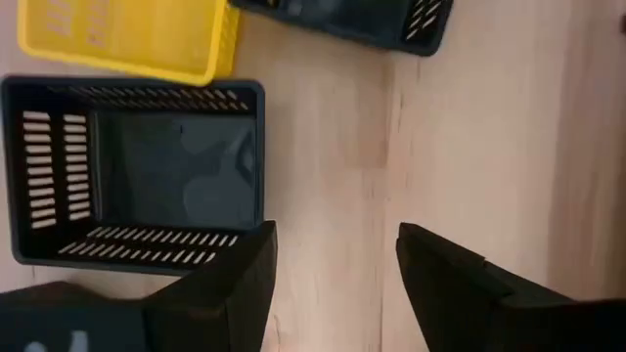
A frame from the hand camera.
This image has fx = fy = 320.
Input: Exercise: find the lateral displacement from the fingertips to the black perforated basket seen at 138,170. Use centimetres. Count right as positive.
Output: -14.0
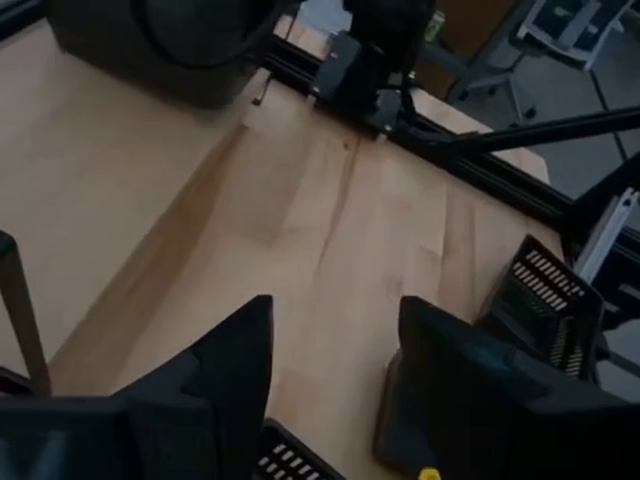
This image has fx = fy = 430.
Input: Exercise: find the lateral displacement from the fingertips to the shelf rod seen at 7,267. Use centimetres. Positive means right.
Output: -11.2
